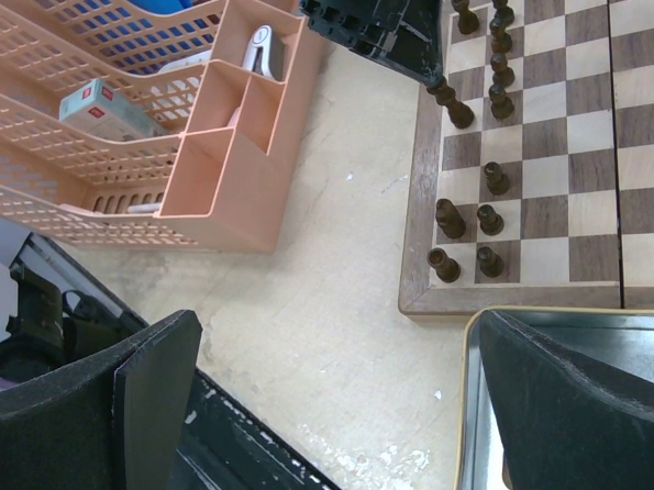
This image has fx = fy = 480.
Is the dark brown pawn seen at x=445, y=266 leftward or rightward of the gripper?
right
Along the gripper's pointing direction, would the dark brown pawn seen at x=445, y=266 lie beyond a 0.29 m advance?
nope
Robot, how far forward along the tool axis is the board seen at x=646, y=145 from your fingertips? A rough figure will do.
0.17 m
The board seen at x=646, y=145: left or right of the hand?
right
